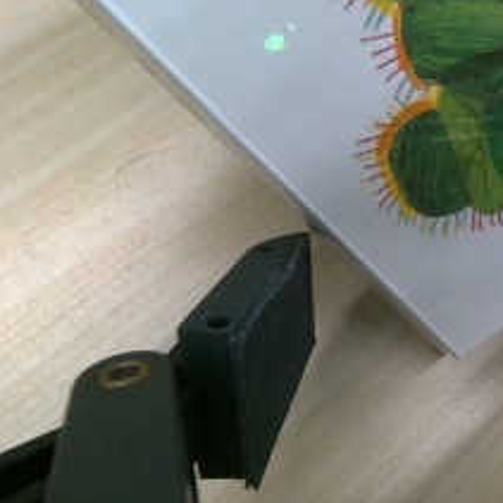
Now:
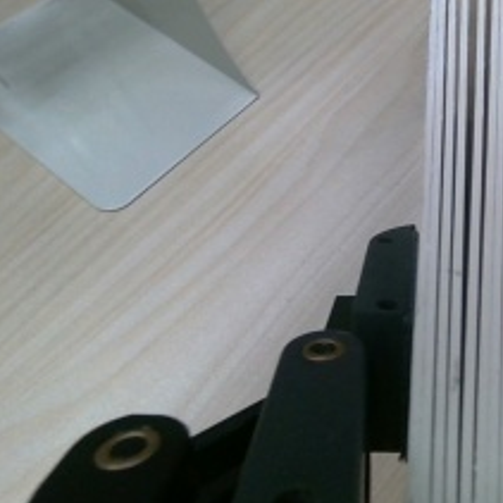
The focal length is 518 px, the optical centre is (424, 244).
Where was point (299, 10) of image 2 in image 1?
out of view
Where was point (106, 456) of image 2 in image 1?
on the gripper
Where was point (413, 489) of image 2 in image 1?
moved
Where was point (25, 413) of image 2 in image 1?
out of view
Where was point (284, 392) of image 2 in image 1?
on the gripper
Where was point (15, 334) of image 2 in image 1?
out of view
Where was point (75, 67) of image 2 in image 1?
out of view
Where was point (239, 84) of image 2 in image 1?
out of view
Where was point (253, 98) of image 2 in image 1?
out of view
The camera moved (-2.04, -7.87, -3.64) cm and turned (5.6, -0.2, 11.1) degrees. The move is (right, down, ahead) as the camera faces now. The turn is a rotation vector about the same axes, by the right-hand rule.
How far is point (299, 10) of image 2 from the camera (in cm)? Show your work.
Match in image 1: out of view, so can't triangulate
Depth by eye ~ 27.0 cm
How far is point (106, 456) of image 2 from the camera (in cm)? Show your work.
Match in image 1: it moves with the camera, so can't triangulate
Depth by eye ~ 5.6 cm
